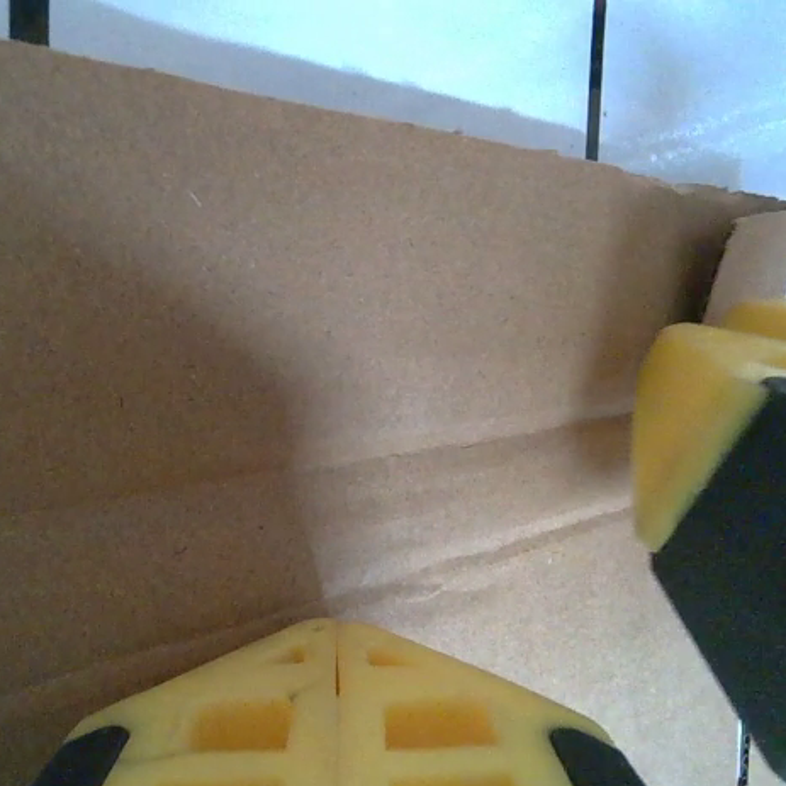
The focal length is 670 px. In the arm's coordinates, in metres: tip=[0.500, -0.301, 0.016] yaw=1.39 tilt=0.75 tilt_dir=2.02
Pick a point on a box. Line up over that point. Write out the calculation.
Box: pixel (38, 340)
Spot straight below the gripper: (316, 647)
Offset right in the image ≈ -0.037 m
Offset up in the image ≈ 0.042 m
Image right, in the arm's axes = (cos(yaw), sin(yaw)) = (cos(1.39), sin(1.39)) = (0.180, 0.984)
Image up, in the arm's axes = (-sin(yaw), cos(yaw)) = (-0.984, 0.180)
Move = offset right × image right + offset up × image up = -0.037 × (0.180, 0.984) + 0.042 × (-0.984, 0.180) = (-0.048, -0.029) m
New position = tip + move = (0.500, -0.301) + (-0.048, -0.029) = (0.452, -0.330) m
Length of the move = √((-0.048)² + (-0.029)²) = 0.056 m
Already lined up (within 0.02 m)? 0.056 ≥ 0.02, so no
